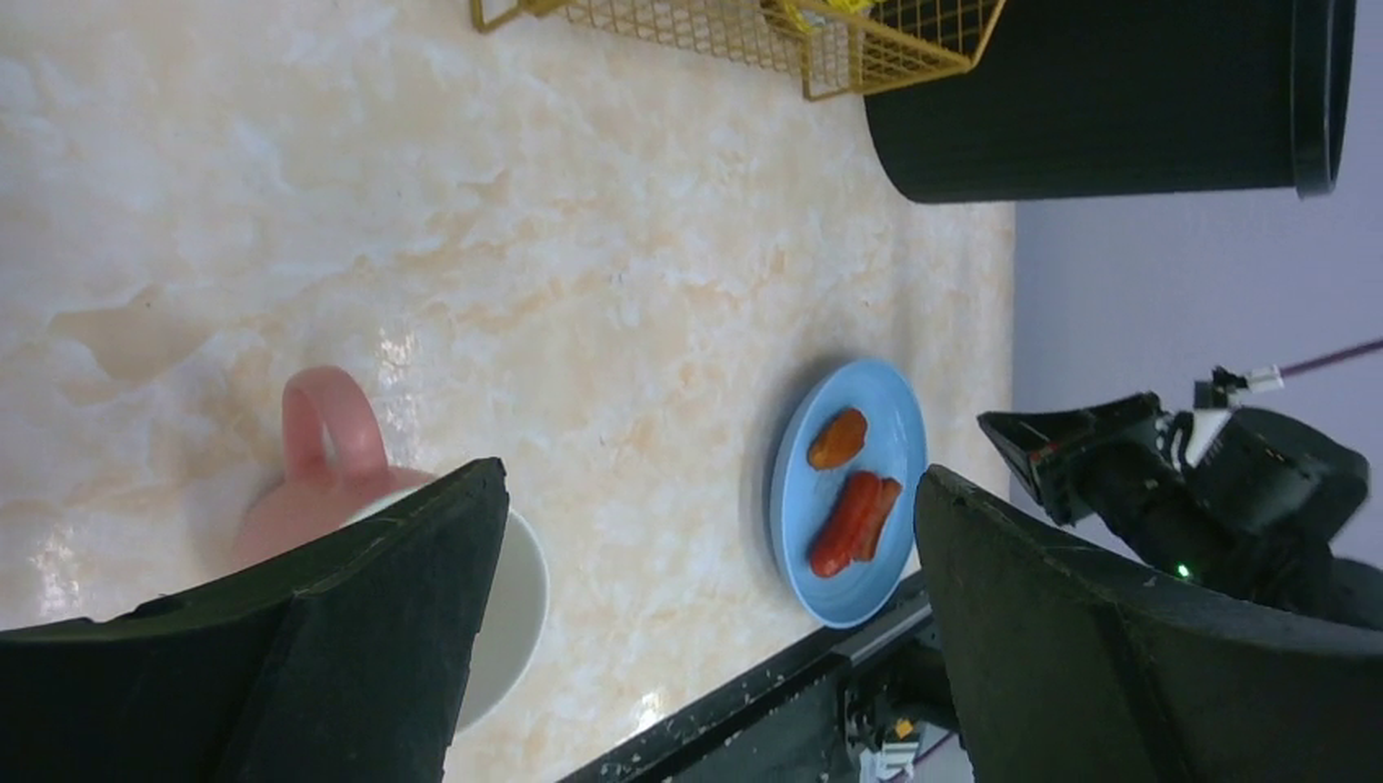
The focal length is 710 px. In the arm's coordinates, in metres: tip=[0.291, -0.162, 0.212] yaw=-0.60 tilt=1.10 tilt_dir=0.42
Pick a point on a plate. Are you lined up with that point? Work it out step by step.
Plate: pixel (801, 503)
Where the gripper would land if lowered straight down: (355, 435)
Gap right in the image ~ 0.305 m
Gap up in the image ~ -0.063 m
Image right, in the arm's axes = (cos(yaw), sin(yaw)) = (cos(-0.60), sin(-0.60)) = (0.825, -0.565)
Image up, in the arm's axes = (-sin(yaw), cos(yaw)) = (0.565, 0.825)
Move = gap right * image right + gap up * image up = 0.305 * (0.825, -0.565) + (-0.063) * (0.565, 0.825) = (0.216, -0.224) m
Goal = tip + move = (0.291, -0.162) + (0.216, -0.224) = (0.507, -0.386) m
Length of the move = sqrt(0.216**2 + (-0.224)**2) = 0.311 m
Lined up (within 0.02 m)? 0.311 >= 0.02, so no
